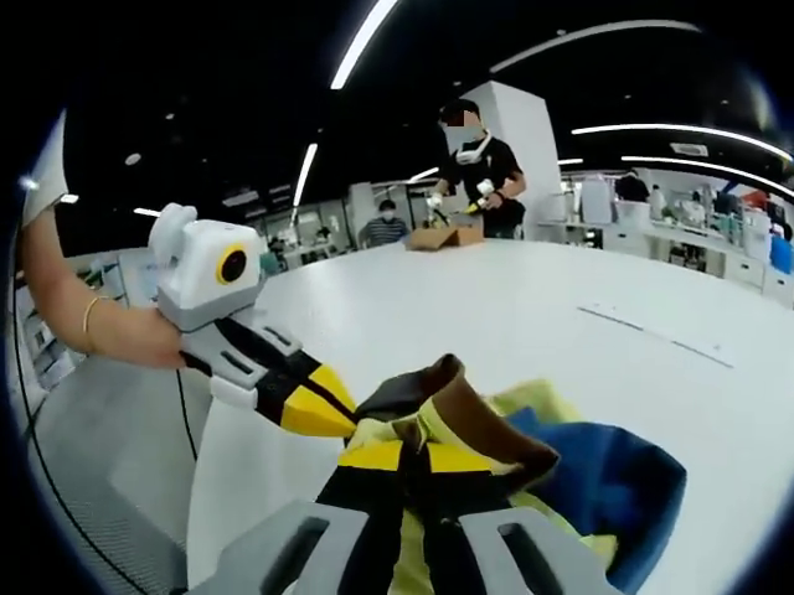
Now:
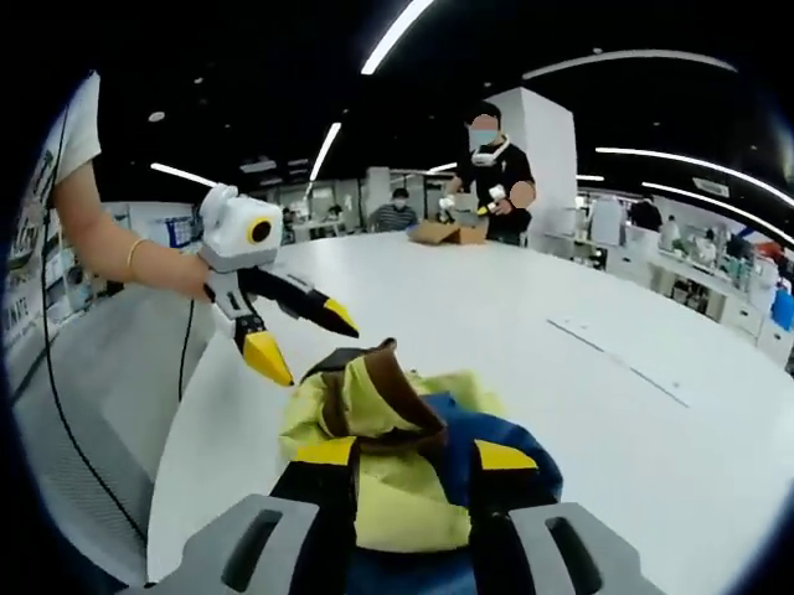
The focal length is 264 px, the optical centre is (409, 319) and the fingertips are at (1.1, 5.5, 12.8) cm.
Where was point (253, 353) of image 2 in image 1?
[297, 418]
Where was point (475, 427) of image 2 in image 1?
[573, 440]
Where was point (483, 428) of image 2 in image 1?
[581, 440]
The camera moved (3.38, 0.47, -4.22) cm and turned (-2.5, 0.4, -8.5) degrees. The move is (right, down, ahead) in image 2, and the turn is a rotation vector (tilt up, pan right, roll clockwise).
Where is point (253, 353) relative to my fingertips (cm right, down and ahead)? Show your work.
Same point in image 1: (297, 418)
Lens distortion: too large to triangulate
Depth by eye ≈ 15.2 cm
Right of the camera ≈ -10.3 cm
Down from the camera ≈ 2.3 cm
From the fingertips = (right, down, depth) - fingertips = (-10.3, 2.3, 15.2) - (1.1, 5.5, 12.8) = (-11.4, -3.2, 2.4) cm
Between the fingers? no
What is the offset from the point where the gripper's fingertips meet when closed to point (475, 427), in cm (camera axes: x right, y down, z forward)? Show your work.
Same point in image 1: (573, 440)
Lens distortion: too large to triangulate
Depth by eye ≈ 14.6 cm
Right of the camera ≈ 4.0 cm
Down from the camera ≈ 6.5 cm
From the fingertips = (right, down, depth) - fingertips = (4.0, 6.5, 14.6) - (1.1, 5.5, 12.8) = (2.9, 1.0, 1.8) cm
Between the fingers? no
